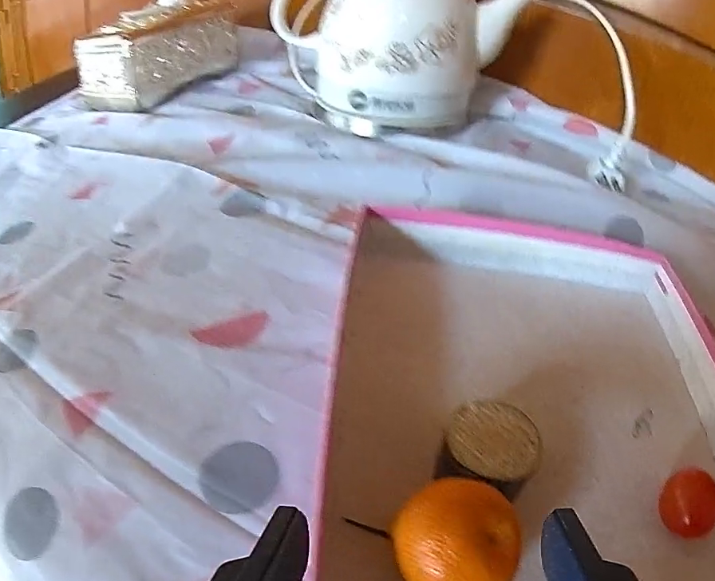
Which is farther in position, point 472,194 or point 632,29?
point 632,29

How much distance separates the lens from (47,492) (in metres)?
0.157

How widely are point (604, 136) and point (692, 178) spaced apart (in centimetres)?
9.8

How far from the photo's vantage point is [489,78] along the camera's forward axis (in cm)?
49.0

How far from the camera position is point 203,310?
24.1 cm

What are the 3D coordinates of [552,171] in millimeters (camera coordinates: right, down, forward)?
(140, -93, 337)

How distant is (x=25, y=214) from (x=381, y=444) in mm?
333

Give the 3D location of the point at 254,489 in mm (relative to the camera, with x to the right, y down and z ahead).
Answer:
(-39, 71, 166)

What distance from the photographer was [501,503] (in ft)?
0.426

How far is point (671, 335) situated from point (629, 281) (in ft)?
0.143

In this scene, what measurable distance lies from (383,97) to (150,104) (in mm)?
264

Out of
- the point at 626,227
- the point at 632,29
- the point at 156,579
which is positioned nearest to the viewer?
the point at 156,579

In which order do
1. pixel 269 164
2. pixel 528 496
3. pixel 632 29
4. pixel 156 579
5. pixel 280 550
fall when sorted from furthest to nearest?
pixel 632 29 > pixel 269 164 > pixel 528 496 > pixel 156 579 > pixel 280 550

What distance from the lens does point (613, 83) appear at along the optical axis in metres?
0.421

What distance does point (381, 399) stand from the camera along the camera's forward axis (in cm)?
19.8

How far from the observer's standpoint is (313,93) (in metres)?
0.484

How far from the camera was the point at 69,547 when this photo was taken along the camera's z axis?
5.56 inches

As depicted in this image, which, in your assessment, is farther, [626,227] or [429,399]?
[626,227]

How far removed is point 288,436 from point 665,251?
28.9 centimetres

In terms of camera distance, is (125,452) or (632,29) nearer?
(125,452)

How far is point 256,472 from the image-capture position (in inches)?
6.76

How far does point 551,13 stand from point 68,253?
0.474m

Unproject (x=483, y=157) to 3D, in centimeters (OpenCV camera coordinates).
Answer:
(9.4, -10.5, 36.2)
